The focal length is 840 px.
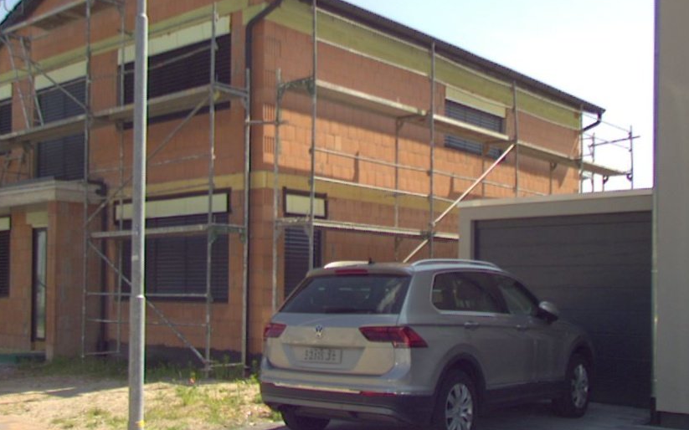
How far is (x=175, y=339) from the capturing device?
1367 cm

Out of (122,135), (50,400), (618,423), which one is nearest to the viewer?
(618,423)

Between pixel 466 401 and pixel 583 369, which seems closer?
pixel 466 401

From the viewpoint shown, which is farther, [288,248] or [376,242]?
[376,242]

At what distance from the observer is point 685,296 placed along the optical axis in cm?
883

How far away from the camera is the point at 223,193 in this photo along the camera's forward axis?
13.1 m

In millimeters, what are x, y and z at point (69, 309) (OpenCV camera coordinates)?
(-4927, 1633, 14541)

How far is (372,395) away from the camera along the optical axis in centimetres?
664

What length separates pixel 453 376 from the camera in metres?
7.02

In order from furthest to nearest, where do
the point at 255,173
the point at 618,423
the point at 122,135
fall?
the point at 122,135 > the point at 255,173 > the point at 618,423

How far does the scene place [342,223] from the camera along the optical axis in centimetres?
1413

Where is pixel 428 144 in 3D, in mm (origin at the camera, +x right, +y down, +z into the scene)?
(1573, -1301, 16329)

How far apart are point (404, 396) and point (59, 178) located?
11824mm

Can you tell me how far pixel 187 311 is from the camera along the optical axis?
13.6 meters

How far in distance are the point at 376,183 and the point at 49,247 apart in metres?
6.73

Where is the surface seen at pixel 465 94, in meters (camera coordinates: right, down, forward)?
(2.18, -2.10, 15.62)

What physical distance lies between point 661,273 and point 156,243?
333 inches

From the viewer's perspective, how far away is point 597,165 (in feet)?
66.3

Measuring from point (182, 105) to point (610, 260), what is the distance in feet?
21.8

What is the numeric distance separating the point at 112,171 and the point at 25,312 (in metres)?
5.10

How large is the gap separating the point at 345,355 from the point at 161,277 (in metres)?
7.93

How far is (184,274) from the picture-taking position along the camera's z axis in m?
13.9

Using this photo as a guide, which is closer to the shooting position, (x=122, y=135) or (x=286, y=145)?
(x=286, y=145)
